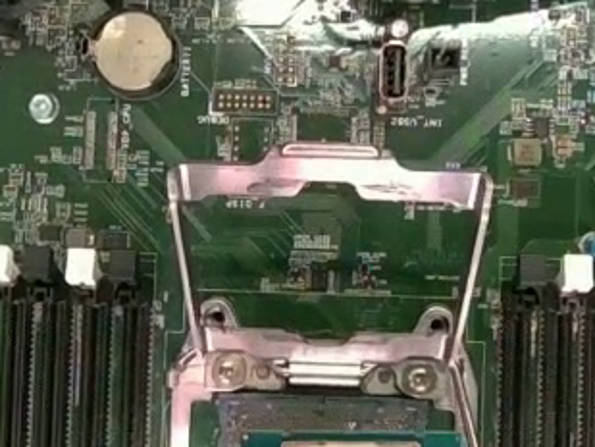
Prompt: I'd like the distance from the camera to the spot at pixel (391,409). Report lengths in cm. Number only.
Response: 18.7

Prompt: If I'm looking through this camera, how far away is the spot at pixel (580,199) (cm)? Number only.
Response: 19.1

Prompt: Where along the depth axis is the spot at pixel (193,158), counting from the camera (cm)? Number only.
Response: 19.5

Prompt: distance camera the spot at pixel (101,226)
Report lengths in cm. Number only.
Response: 19.5

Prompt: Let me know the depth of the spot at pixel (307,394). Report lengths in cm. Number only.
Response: 18.8

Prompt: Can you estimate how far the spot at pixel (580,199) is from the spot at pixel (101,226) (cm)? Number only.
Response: 12.1

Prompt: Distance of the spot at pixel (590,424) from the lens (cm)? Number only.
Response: 18.5

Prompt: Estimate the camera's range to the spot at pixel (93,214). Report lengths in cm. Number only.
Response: 19.5

